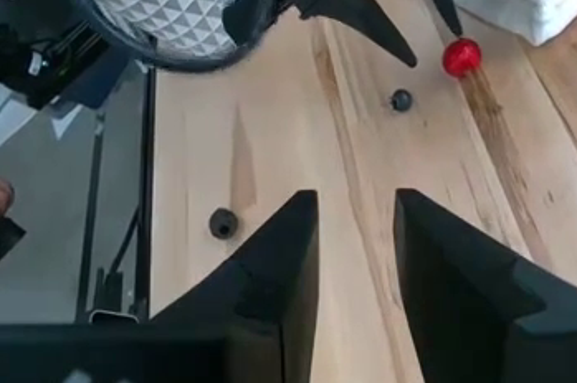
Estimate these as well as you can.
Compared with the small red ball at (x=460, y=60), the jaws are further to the left in the image.
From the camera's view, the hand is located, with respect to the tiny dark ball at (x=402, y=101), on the left.
